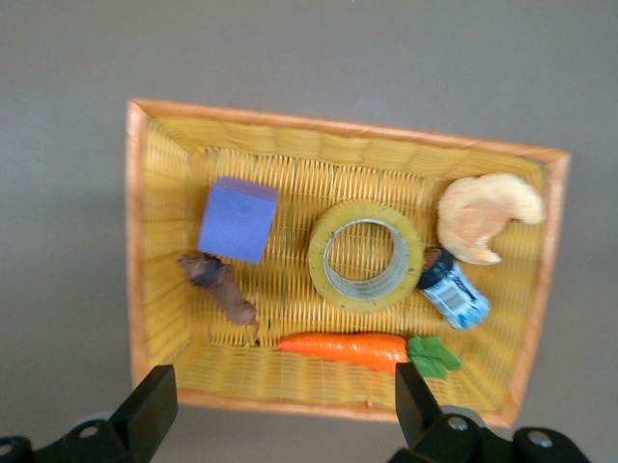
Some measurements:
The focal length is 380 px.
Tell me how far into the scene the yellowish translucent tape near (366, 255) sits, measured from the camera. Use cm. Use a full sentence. The photo places the yellowish translucent tape near (366, 255) at a depth of 41.1cm.
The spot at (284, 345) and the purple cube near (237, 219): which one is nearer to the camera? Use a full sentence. Between the spot at (284, 345) and the purple cube near (237, 219), the one closer to the camera is the purple cube near (237, 219).
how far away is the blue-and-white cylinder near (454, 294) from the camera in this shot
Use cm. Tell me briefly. The blue-and-white cylinder near (454, 294) sits 37.6cm from the camera.
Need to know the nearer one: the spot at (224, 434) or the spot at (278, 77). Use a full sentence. Looking at the spot at (224, 434) and the spot at (278, 77), what sits nearer the lens is the spot at (278, 77).
